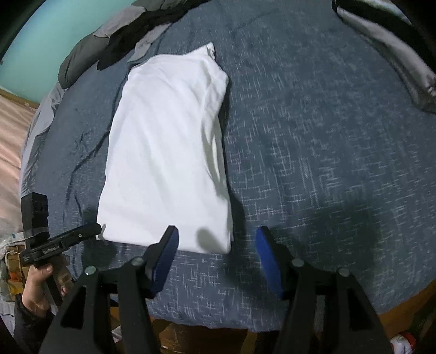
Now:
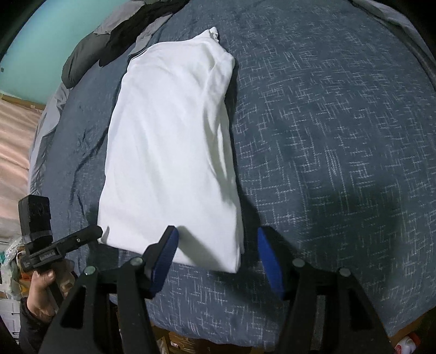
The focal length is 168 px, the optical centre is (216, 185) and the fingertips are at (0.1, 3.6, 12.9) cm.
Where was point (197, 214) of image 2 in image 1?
[197, 210]
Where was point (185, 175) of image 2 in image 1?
[185, 178]
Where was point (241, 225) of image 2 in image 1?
[230, 218]
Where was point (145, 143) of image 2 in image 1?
[148, 149]
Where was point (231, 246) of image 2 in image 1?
[223, 233]
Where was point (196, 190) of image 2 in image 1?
[195, 189]
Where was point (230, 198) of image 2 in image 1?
[223, 196]
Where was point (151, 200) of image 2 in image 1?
[154, 198]
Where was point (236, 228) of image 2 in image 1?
[227, 219]
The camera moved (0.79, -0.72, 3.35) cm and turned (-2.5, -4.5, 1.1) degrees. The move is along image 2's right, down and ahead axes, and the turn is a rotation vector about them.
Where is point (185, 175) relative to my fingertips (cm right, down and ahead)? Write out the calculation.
Match in image 1: (185, 178)
Lens distortion: small
Without the rotation = (185, 178) rotated by (2.5, 4.5, -1.1) degrees = (198, 171)
Shift in x = 198 − 185 = 13 px
Pixels from centre = 198 − 216 = -18 px
Depth = (focal length × move right − pixels from centre × move ahead) ÷ shift = (168 × 0.79 − (-18) × 3.35) ÷ 13 = (132.72 − (-60.3)) ÷ 13 = 193.02 ÷ 13 = 14.8 cm
Right of the camera = (x − centre x) × depth ÷ focal length = (185 − 216) × 14.8 ÷ 168 = -2.7 cm
Down from the camera = (y − centre y) × depth ÷ focal length = (175 − 185) × 14.8 ÷ 168 = -0.9 cm
From the fingertips = (right, down, depth) − fingertips = (-2.7, -0.9, 14.8) − (0.1, 3.6, 12.9) = (-2.8, -4.5, 1.9) cm
Is that point where the fingertips would close? no
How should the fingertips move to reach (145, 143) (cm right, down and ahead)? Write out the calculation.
Match in image 1: (148, 149)
Lens distortion: small
Without the rotation = (148, 149) rotated by (2.5, 4.5, -1.1) degrees = (162, 144)
Shift in x = 162 − 145 = 17 px
Pixels from centre = 162 − 216 = -54 px
Depth = (focal length × move right − pixels from centre × move ahead) ÷ shift = (168 × 0.79 − (-54) × 3.35) ÷ 17 = (132.72 − (-180.9)) ÷ 17 = 313.62 ÷ 17 = 18.4 cm
Right of the camera ≈ -8.5 cm
Down from the camera ≈ -5.0 cm
From the fingertips = (right, down, depth) − fingertips = (-8.5, -5.0, 18.4) − (0.1, 3.6, 12.9) = (-8.6, -8.6, 5.5) cm
Is that point where the fingertips would close? no
